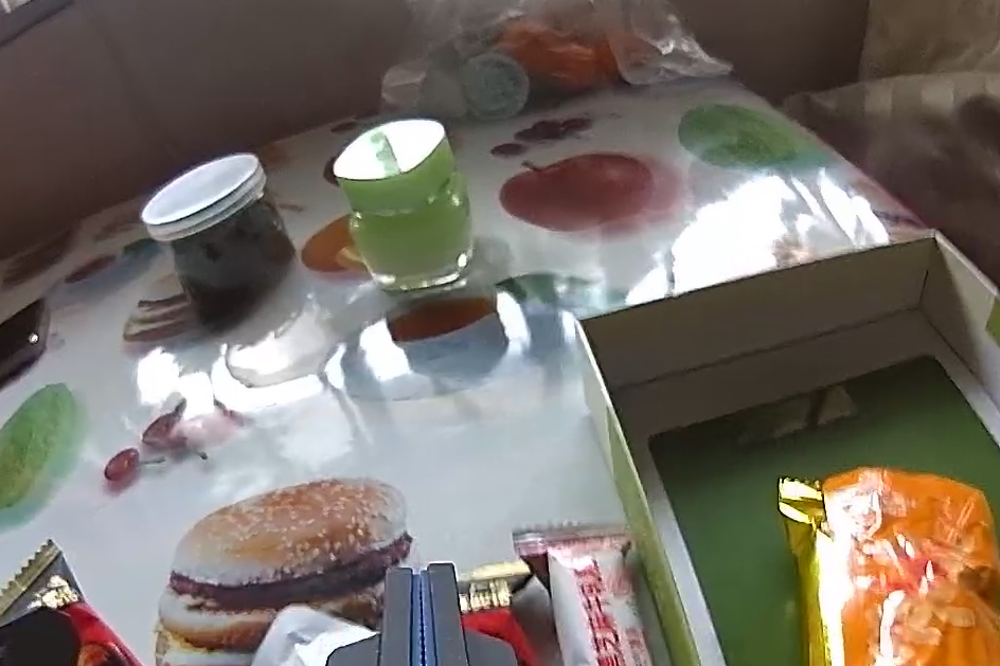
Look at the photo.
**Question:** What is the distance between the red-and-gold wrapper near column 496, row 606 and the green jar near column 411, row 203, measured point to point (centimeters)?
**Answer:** ~17.2 cm

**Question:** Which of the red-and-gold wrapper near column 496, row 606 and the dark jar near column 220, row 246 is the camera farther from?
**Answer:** the dark jar

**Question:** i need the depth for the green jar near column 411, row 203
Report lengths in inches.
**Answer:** ~10.4 in

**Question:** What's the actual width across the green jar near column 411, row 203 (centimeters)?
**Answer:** ~5.5 cm

